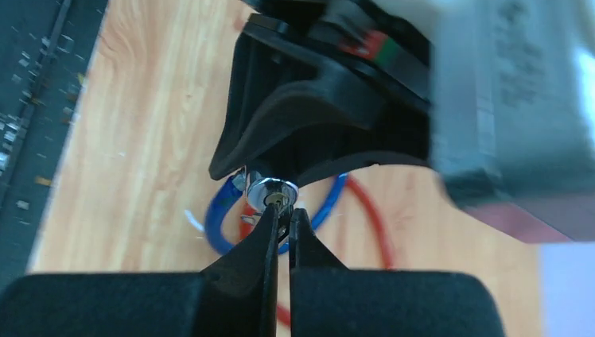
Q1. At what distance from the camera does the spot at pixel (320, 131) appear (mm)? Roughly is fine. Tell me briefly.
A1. The spot at pixel (320, 131) sits about 163 mm away.

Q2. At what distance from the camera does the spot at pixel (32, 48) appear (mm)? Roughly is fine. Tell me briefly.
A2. The spot at pixel (32, 48) sits about 262 mm away.

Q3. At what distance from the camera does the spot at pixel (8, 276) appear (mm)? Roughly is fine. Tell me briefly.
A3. The spot at pixel (8, 276) sits about 234 mm away.

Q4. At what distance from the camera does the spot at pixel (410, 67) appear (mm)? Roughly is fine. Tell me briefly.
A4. The spot at pixel (410, 67) sits about 95 mm away.

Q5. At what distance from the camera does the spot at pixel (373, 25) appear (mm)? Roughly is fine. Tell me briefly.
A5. The spot at pixel (373, 25) sits about 92 mm away.

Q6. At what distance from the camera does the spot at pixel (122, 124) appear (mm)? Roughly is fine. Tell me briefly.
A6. The spot at pixel (122, 124) sits about 284 mm away.

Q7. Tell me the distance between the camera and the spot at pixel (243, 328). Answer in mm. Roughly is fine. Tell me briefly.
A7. Depth: 51 mm.

